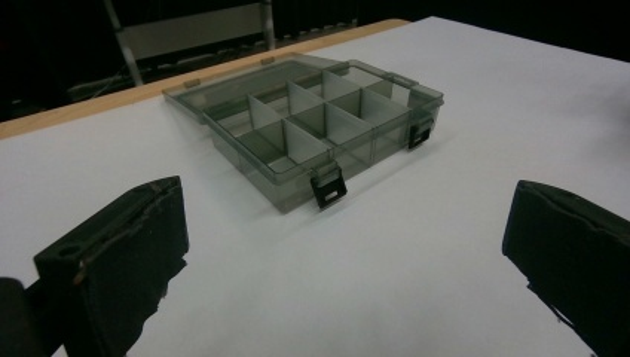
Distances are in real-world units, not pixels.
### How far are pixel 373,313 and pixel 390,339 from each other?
0.017 m

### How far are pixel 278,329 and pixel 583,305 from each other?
0.151 m

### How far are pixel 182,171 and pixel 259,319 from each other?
0.164 m

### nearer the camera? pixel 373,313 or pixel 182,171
pixel 373,313

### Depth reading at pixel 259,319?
0.188 m

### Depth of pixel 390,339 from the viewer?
0.179 m

